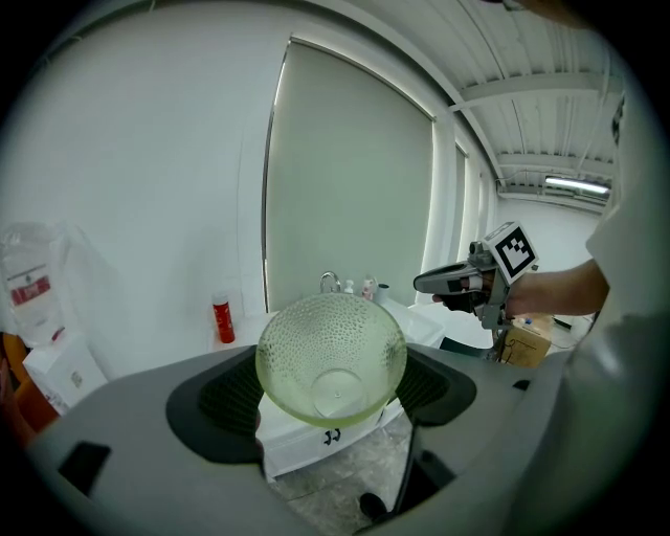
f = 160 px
closest between the point at x=315, y=361 and the point at x=295, y=192:
The point at x=315, y=361
depth of the point at x=239, y=172:
19.5 inches
the point at x=468, y=200 distance to camera:
68.6 inches
distance the point at x=239, y=172 to the point at x=295, y=192:
12.6 inches
